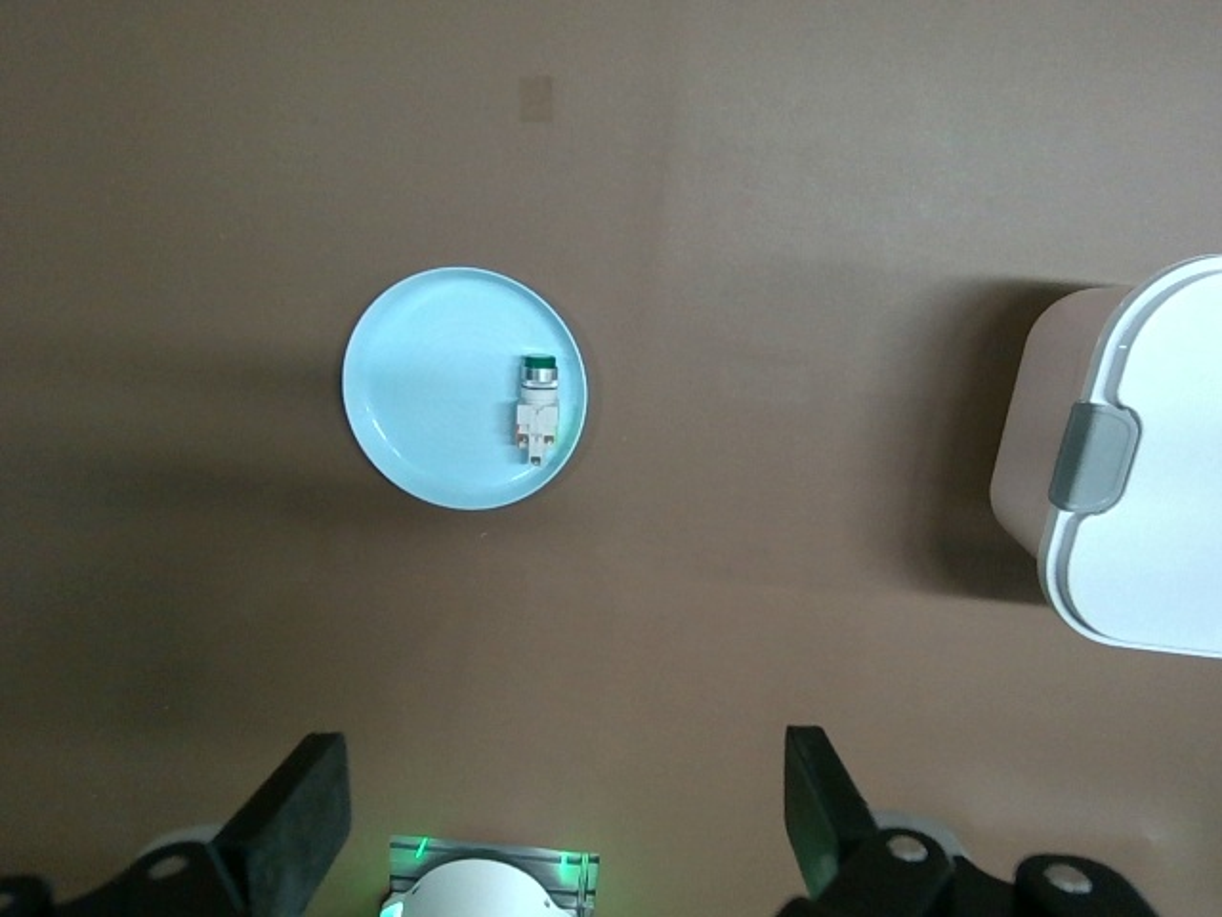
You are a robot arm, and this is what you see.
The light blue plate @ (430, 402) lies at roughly 0.575 meters from the camera.
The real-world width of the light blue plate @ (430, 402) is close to 0.189 meters.
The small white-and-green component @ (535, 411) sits 0.544 meters from the camera.
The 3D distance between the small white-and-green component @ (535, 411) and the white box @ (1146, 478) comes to 0.391 meters.
